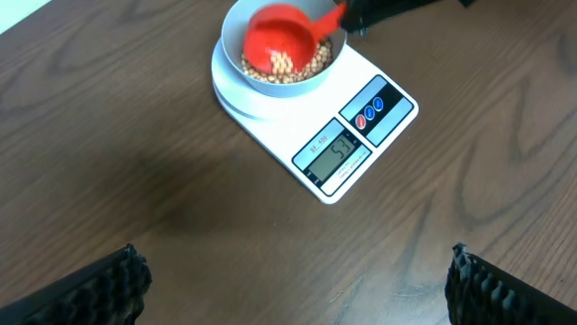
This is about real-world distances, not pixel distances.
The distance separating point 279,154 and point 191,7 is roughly 25.2 cm.
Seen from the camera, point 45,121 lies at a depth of 38.4 cm.
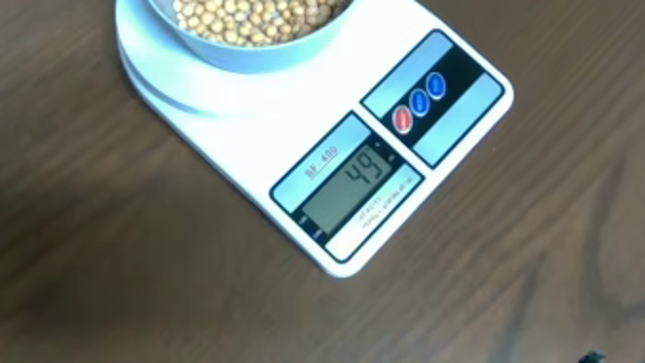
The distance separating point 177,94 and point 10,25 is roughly 14.3 cm.
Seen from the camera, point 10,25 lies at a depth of 38.3 cm.
